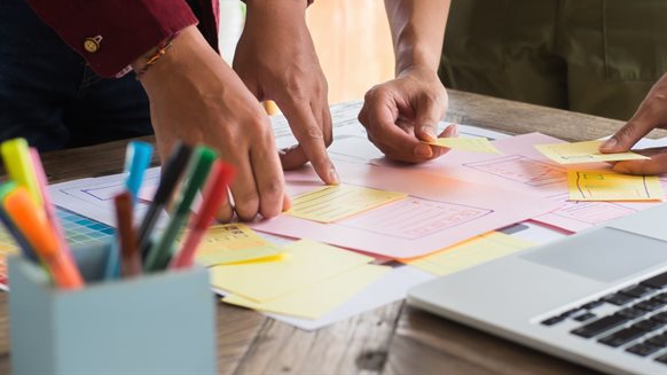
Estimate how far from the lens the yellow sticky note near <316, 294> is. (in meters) Somewhere near 0.871 m.
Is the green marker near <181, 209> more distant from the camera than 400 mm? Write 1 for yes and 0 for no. 1
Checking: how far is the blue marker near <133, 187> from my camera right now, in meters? About 0.700 m.
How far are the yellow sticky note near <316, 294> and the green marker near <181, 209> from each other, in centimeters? The distance is about 20.1 cm.
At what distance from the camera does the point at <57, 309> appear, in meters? Estimated at 0.659 m.
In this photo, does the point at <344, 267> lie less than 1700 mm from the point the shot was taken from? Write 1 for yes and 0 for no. 1
